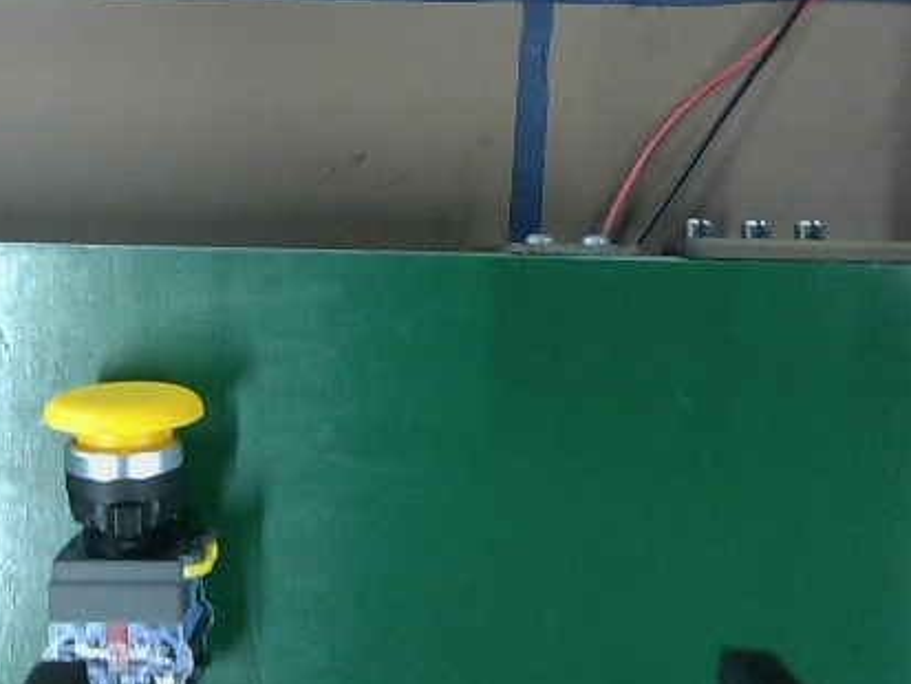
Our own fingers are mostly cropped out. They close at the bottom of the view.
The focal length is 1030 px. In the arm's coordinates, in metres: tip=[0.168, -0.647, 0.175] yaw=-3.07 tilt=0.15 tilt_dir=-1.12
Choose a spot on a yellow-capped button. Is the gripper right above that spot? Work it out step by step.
Yellow-capped button: at (113, 418)
Going straight down, the gripper lands at: (393, 536)
Offset right in the image ≈ -0.068 m
Offset up in the image ≈ 0.035 m
Image right, in the arm's axes = (cos(yaw), sin(yaw)) = (cos(-3.07), sin(-3.07)) = (-0.997, -0.072)
Image up, in the arm's axes = (-sin(yaw), cos(yaw)) = (0.072, -0.997)
Move = offset right · image right + offset up · image up = -0.068 · (-0.997, -0.072) + 0.035 · (0.072, -0.997) = (0.070, -0.030) m
Target = tip + move = (0.168, -0.647) + (0.070, -0.030) = (0.238, -0.677) m
Distance to move = √(0.070² + (-0.030)²) = 0.076 m
Lined up (within 0.02 m)? 0.076 ≥ 0.02, so no
